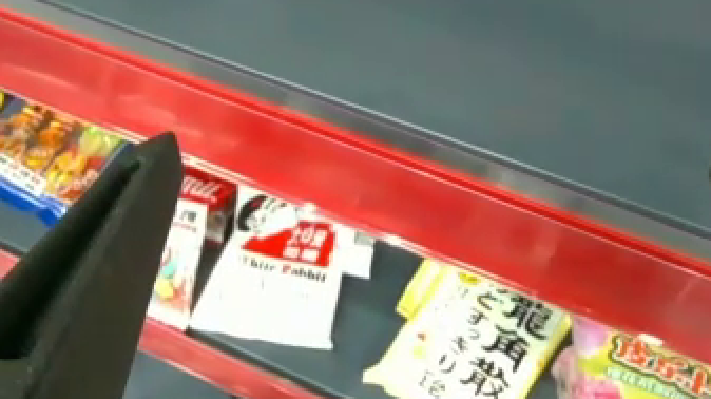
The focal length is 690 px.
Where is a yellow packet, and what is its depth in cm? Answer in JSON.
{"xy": [460, 368], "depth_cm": 61.2}
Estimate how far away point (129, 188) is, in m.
0.105
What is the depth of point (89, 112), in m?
0.317
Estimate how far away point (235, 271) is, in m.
0.666
